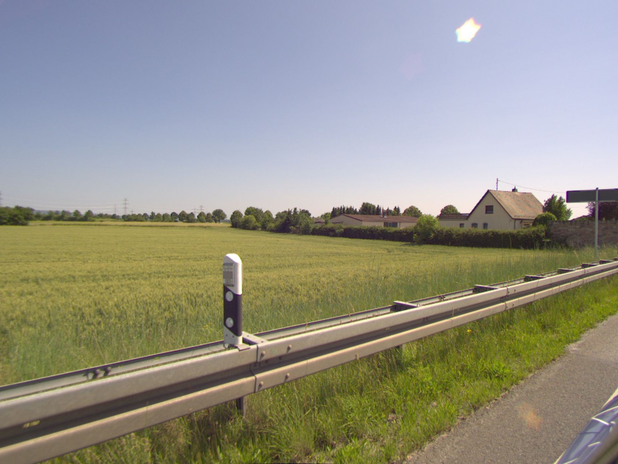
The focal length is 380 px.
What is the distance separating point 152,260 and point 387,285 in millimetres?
14770

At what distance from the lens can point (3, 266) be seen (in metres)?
17.5

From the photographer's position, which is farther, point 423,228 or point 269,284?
point 423,228

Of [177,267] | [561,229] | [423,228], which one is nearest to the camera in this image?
[177,267]

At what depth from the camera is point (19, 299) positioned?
9140mm

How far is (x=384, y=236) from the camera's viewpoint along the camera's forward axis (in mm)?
60569

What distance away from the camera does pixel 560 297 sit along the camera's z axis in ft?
22.2

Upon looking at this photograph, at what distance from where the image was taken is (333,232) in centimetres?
7125

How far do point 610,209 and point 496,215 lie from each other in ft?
45.4

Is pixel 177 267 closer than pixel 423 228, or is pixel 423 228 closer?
pixel 177 267

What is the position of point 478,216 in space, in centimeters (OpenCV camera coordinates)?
(2760, -249, 6367)

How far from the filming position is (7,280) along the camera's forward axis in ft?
45.8

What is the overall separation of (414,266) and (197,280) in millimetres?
10533

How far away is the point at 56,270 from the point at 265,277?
10.2m

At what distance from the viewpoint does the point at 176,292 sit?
10.4m

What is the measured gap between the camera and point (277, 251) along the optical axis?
31486 millimetres

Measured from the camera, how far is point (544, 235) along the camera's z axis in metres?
38.3

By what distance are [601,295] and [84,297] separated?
11.9 metres

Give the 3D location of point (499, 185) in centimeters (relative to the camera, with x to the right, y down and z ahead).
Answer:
(3049, -726, 6252)

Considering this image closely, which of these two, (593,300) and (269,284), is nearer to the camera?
(593,300)

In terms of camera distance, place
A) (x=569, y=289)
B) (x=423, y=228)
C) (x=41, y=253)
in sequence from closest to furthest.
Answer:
(x=569, y=289), (x=41, y=253), (x=423, y=228)

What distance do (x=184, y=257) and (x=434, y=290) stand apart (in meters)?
20.2

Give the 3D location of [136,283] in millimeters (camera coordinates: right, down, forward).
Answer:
(-5828, 1662, 12732)
